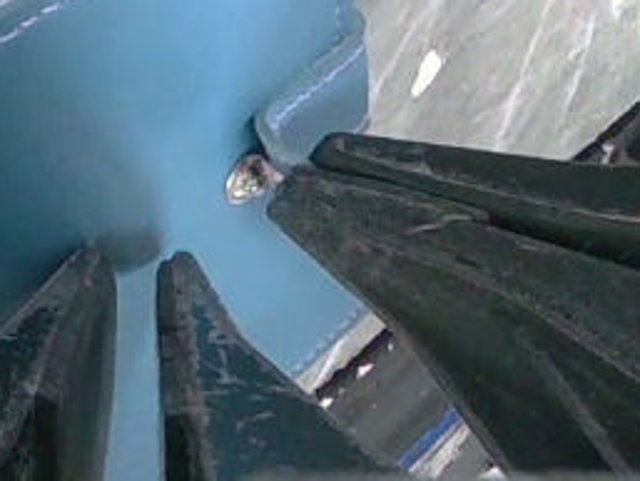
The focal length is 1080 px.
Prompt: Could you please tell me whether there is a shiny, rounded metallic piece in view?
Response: Yes, there is.

Prompt: From the camera, how far is the point at 56,230 in inches?
Response: It's 5.3 inches away.

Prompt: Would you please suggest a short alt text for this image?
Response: Dark gripper fingers over a blue stitched item

Prompt: Give me the range from the camera to the point at 275,290. (Unit: inches)
Response: Around 7.1 inches.

Prompt: What's the depth of the point at 442,93 in this frame in inches?
Response: 9.4 inches from the camera.

Prompt: What's the difference between how far the point at 514,437 is and how far the teal card holder at 118,58 is from the camera in inches?
Response: About 0.8 inches.

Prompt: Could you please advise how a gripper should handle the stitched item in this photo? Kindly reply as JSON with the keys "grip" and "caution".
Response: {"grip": "Pinch a free edge or flap gently between the fingers", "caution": "Avoid pulling on the metal stud or scratching the surface"}

